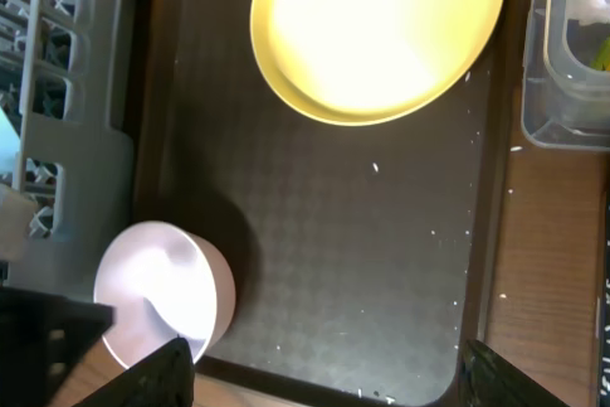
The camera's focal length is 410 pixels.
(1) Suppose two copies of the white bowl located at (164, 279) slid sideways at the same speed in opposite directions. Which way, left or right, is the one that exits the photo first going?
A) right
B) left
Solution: B) left
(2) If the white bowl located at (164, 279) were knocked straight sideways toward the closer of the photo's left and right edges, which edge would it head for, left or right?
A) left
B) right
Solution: A) left
